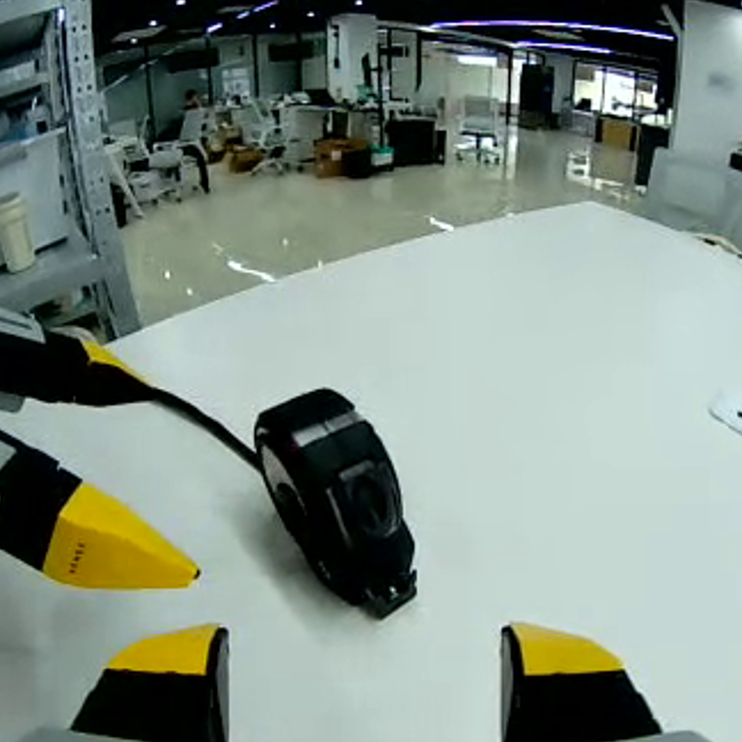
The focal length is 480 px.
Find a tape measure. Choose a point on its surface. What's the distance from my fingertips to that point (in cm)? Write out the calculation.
Where the fingertips would meet: at (386, 622), depth ≈ 12.5 cm
Tape measure: at (342, 493), depth ≈ 20.2 cm
Ahead = object depth − fingertip depth = 20.2 − 12.5 = 7.7 cm
Right of the fingertips ≈ -1.6 cm
Down from the fingertips ≈ -2.3 cm
Total distance = √(ahead² + right² + down²) = √(7.7² + (-1.6)² + (-2.3)²) = 8.2 cm
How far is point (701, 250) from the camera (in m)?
0.71
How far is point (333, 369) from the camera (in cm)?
39.6
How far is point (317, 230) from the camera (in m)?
3.08
